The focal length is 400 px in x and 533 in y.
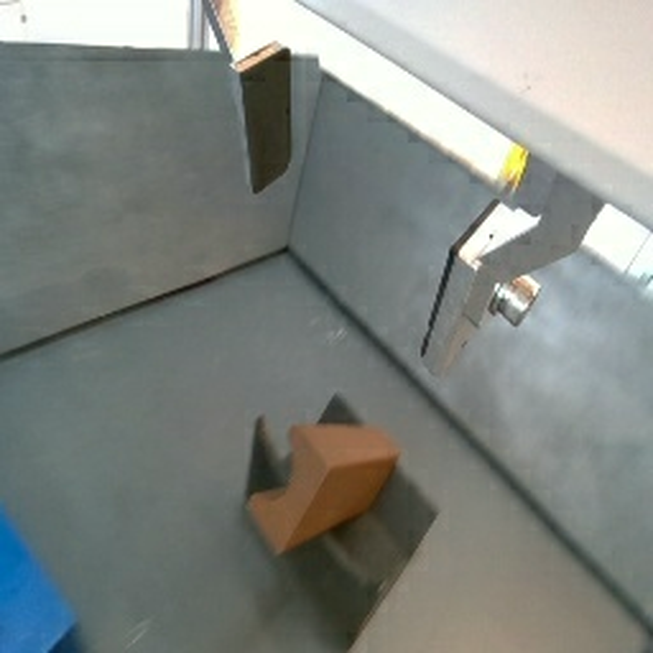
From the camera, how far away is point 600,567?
1.209 feet

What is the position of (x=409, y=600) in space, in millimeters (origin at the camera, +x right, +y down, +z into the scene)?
(72, 162, 315)

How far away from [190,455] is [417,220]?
34.3 cm

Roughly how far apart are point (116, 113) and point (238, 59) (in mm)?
362

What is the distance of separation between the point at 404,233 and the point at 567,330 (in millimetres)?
202

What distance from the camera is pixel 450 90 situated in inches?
3.07

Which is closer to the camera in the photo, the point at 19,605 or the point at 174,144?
the point at 19,605

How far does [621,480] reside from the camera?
0.378 meters

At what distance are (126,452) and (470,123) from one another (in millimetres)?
524

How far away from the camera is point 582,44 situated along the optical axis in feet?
0.207

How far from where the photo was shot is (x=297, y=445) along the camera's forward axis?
0.714ft

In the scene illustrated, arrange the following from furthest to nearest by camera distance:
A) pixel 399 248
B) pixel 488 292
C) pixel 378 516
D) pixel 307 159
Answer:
pixel 307 159 → pixel 399 248 → pixel 378 516 → pixel 488 292

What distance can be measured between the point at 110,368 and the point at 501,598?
38.4 centimetres

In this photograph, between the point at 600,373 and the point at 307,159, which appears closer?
the point at 600,373

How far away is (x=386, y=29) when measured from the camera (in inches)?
3.29

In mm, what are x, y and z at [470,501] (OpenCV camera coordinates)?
(148, 126, 387)

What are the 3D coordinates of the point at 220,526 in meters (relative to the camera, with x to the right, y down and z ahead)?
(-0.078, 0.118, 0.316)

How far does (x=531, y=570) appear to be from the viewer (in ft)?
1.172

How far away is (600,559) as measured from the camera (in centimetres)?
36.9

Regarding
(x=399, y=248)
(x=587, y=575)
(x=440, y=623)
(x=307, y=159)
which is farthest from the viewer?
(x=307, y=159)

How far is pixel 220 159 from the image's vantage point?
1.645 ft

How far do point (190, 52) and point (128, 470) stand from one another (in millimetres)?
374

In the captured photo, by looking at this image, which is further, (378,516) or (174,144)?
(174,144)
